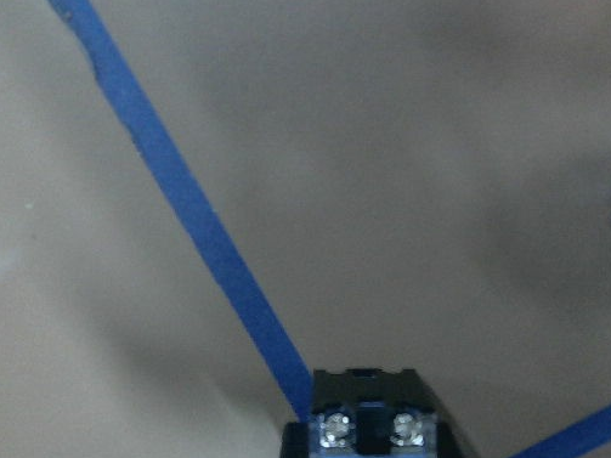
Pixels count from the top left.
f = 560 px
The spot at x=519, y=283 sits 16cm from the camera.
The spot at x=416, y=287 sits 16cm from the camera.
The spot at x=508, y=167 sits 16cm from the camera.
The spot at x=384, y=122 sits 16cm from the camera.
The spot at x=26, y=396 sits 17cm from the camera.
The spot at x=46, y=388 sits 17cm from the camera.
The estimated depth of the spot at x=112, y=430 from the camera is 17cm.
